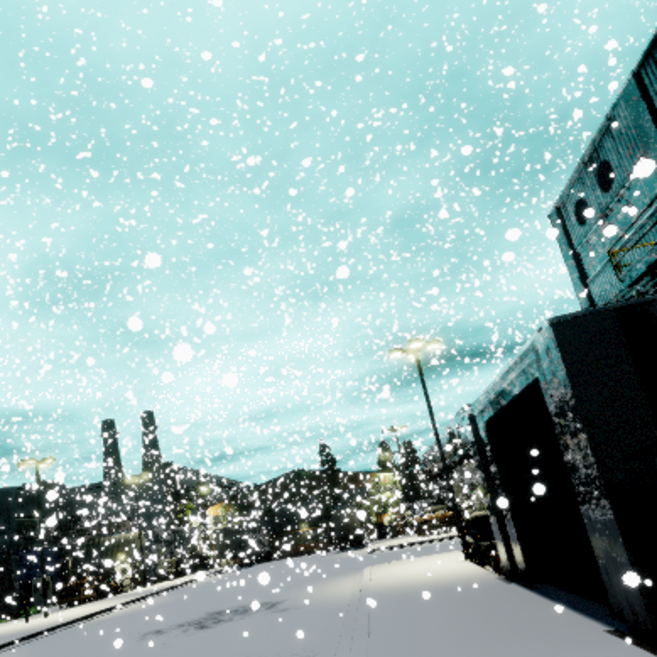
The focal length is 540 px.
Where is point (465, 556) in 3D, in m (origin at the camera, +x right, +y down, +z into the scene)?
(5.70, 9.78, 22.71)

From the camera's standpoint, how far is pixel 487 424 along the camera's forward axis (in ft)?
50.8

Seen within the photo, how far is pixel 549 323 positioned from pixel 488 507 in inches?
355

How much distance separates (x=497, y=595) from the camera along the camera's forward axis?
13344 millimetres

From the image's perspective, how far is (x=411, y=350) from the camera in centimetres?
2663

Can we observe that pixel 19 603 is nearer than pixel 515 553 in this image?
No

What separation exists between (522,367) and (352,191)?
5114 millimetres

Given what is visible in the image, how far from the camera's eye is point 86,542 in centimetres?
4651

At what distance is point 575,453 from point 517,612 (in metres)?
4.26

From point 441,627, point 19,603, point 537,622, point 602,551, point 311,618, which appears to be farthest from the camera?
point 19,603

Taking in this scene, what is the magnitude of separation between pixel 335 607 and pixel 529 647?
10.4 metres

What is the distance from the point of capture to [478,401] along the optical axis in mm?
14873

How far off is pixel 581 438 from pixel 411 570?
52.6 feet

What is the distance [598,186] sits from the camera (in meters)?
23.9

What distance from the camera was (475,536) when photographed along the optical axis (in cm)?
1935

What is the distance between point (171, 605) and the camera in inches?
1066

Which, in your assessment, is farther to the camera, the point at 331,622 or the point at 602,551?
the point at 331,622

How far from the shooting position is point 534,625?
972 centimetres

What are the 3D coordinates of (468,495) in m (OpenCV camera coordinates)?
(14.94, 18.51, 59.01)

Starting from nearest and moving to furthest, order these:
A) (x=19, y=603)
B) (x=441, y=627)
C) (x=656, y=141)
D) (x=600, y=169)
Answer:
(x=441, y=627) < (x=656, y=141) < (x=600, y=169) < (x=19, y=603)

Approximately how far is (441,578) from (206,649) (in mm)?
8504

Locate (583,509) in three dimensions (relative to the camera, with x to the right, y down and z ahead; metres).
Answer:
(4.46, 3.27, 9.82)
